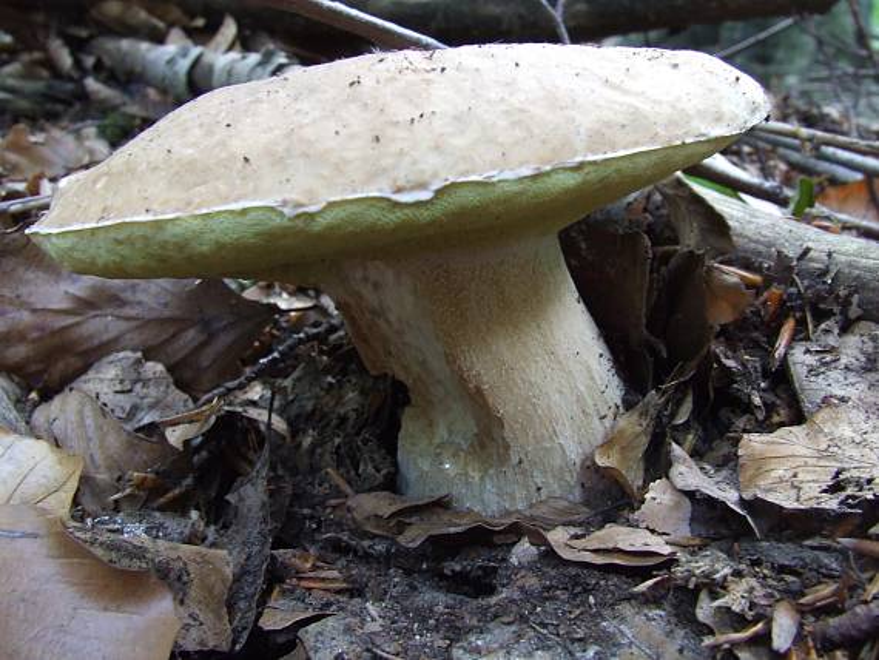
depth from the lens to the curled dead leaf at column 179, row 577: about 214 millimetres
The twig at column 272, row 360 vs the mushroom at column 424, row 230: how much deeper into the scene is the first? about 91 millimetres
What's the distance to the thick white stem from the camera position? about 231 millimetres
